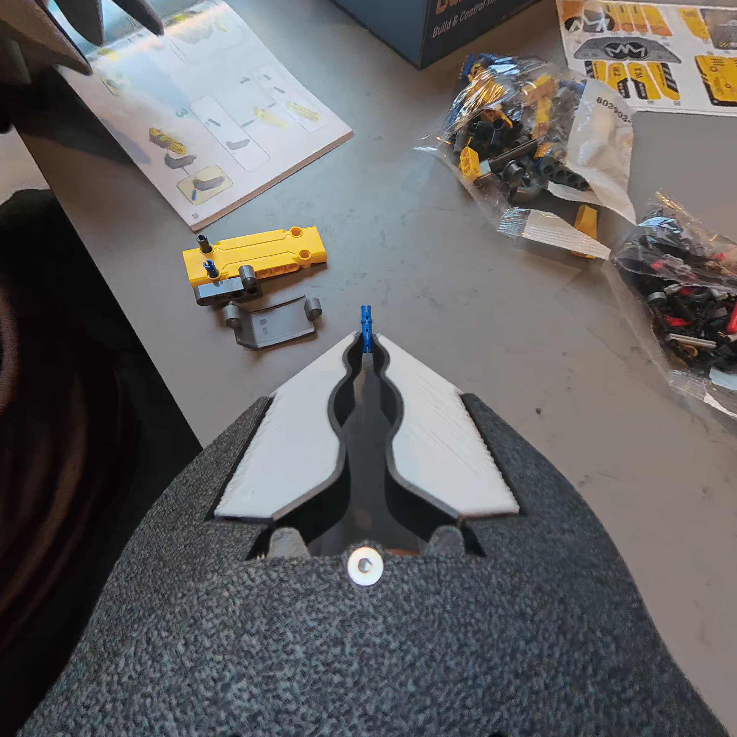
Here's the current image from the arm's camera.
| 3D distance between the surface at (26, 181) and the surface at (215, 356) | 156 cm |
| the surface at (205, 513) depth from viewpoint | 6 cm |
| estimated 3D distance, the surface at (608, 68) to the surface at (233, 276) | 32 cm |
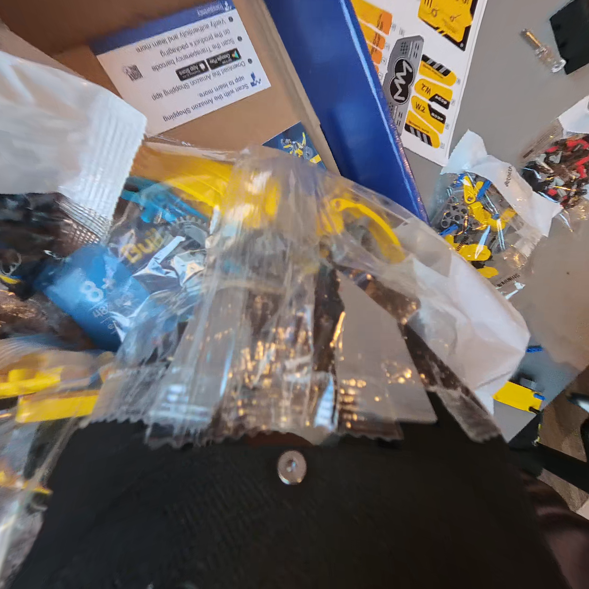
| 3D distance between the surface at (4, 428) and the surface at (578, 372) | 54 cm |
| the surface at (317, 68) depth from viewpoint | 15 cm |
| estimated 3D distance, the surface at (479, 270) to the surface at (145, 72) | 30 cm |
